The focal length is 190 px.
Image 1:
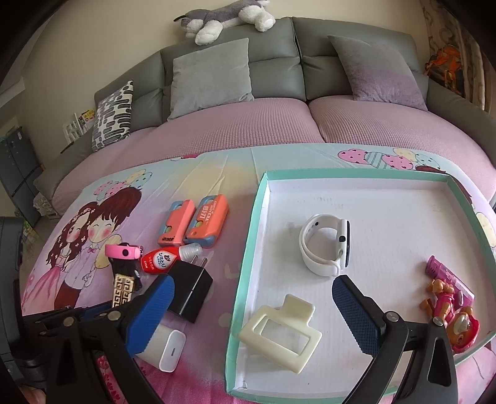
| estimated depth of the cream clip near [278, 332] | 5.3 inches |
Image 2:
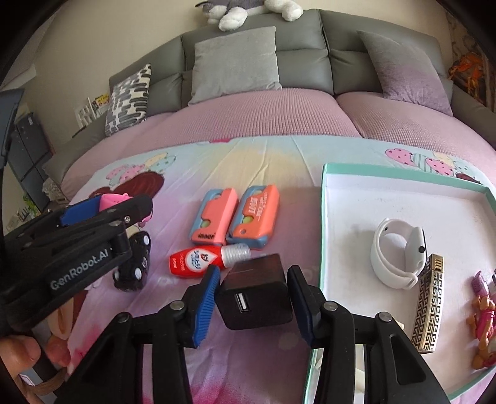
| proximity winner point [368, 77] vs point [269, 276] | Point [269, 276] |
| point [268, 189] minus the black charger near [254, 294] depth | 4.0 inches |
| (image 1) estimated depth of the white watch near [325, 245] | 7.0 inches |
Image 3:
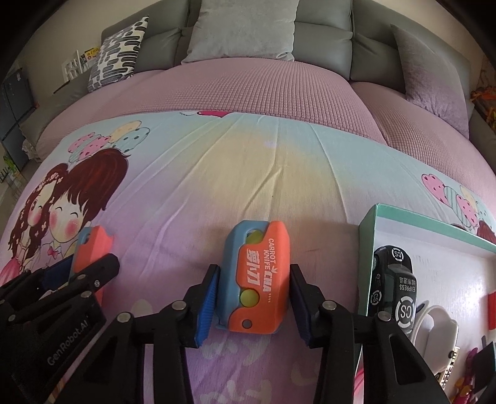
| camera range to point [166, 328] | 2.4 inches |
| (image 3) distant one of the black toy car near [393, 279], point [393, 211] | Point [393, 211] |
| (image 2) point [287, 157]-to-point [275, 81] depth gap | 14.0 inches |
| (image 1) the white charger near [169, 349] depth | 4.8 inches |
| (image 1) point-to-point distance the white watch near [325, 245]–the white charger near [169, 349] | 6.8 inches |
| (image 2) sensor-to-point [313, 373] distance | 3.0 inches |
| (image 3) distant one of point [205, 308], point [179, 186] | Point [179, 186] |
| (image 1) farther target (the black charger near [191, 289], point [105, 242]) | Point [105, 242] |
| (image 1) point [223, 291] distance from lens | 6.8 inches |
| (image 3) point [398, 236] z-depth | 4.8 inches |
